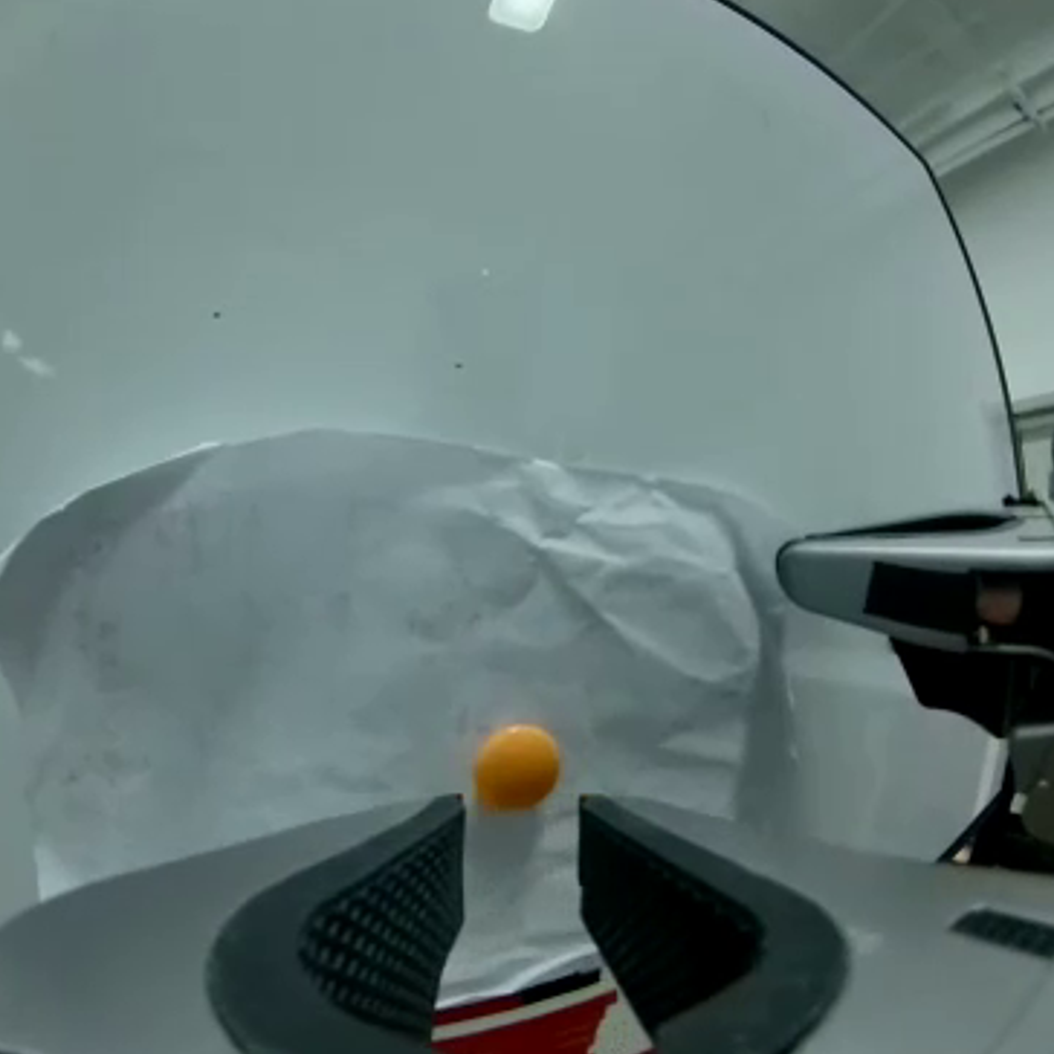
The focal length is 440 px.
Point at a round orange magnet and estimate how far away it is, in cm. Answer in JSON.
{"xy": [516, 765], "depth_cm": 13.7}
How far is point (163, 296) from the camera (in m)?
0.10
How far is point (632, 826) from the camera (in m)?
0.09
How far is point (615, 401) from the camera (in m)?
0.15
